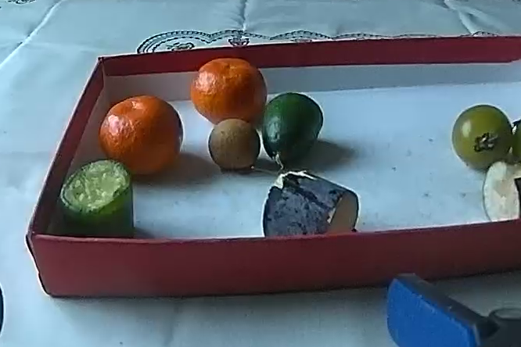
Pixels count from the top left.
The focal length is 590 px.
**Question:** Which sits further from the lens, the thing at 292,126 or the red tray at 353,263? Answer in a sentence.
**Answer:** Looking at the red tray at 353,263 and the thing at 292,126, the one further back is the thing at 292,126.

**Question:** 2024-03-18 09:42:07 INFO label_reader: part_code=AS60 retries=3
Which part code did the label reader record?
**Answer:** The label reader recorded part code AS60.

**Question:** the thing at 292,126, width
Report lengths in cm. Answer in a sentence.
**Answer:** Edge to edge, the thing at 292,126 spans 3.2 cm.

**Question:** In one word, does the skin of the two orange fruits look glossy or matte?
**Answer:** Glossy

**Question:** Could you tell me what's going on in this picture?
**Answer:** A shallow red box with a pale interior sits on a white patterned cloth, holding an assortment of whole and cut produce. There are two orange citrus fruits, a small round brown item, a dark green oval one, a cut green piece and a cut dark-skinned piece, with a round green fruit and a pale cut piece at the right. A blue-tipped object pokes in at the lower right.

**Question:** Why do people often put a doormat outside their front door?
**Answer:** It lets people wipe dirt and moisture off their shoes before stepping inside.

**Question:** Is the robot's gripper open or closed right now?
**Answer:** I can't tell for sure, because only a blue-tipped part is clearly visible at the lower right edge.

